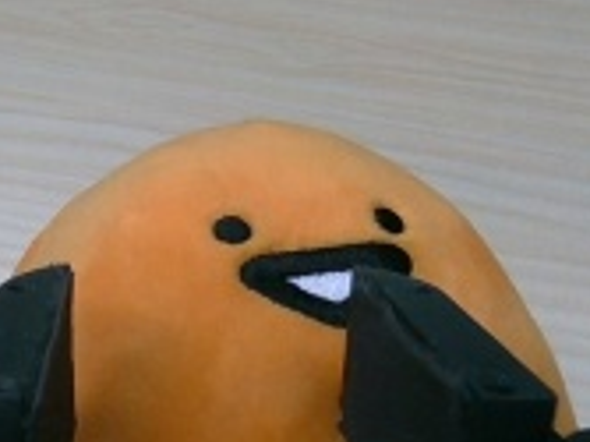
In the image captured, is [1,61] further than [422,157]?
Yes

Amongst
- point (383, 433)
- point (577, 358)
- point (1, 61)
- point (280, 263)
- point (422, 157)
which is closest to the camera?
point (383, 433)

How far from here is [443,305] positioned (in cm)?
9.2

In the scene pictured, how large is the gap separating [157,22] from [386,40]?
9.8cm

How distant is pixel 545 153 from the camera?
0.292 m

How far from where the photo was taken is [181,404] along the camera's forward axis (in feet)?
0.308

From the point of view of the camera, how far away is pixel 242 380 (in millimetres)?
95

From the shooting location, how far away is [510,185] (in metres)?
0.282

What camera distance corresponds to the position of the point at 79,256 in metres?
0.118

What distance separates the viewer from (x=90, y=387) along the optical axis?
0.326 ft

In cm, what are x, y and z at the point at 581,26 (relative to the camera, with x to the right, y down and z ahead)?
(11.0, -7.6, 33.7)

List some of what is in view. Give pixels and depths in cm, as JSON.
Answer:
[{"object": "fuzzy orange egg-shaped plush", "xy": [263, 383], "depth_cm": 9.5}]

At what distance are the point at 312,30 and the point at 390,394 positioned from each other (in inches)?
10.61

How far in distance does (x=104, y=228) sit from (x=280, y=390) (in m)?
0.042

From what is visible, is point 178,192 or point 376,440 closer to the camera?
point 376,440

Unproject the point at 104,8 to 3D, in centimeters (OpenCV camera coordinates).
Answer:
(-8.7, -9.7, 34.8)

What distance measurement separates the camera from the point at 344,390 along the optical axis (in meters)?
0.097

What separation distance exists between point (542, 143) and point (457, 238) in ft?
0.585
